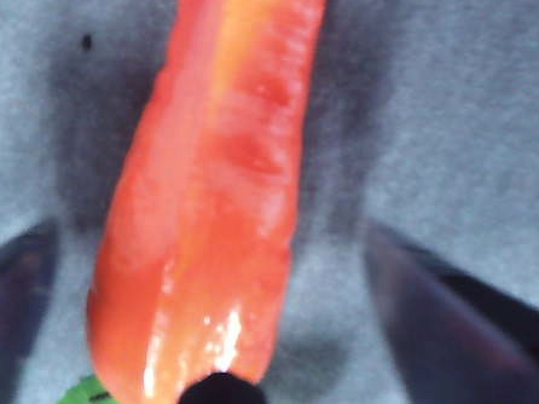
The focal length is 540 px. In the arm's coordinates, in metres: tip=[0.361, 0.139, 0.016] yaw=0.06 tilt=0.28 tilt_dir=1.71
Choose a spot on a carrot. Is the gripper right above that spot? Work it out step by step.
Carrot: at (221, 130)
Spot straight below the gripper: (212, 231)
Offset right in the image ≈ 0.002 m
Offset up in the image ≈ 0.028 m
Image right, in the arm's axes = (cos(yaw), sin(yaw)) = (cos(0.06), sin(0.06)) = (0.998, 0.060)
Image up, in the arm's axes = (-sin(yaw), cos(yaw)) = (-0.060, 0.998)
Move = offset right × image right + offset up × image up = 0.002 × (0.998, 0.060) + 0.028 × (-0.060, 0.998) = (0.000, 0.028) m
New position = tip + move = (0.361, 0.139) + (0.000, 0.028) = (0.361, 0.167) m
Length of the move = √(0.000² + 0.028²) = 0.028 m
Lined up (within 0.02 m)? 0.028 ≥ 0.02, so no
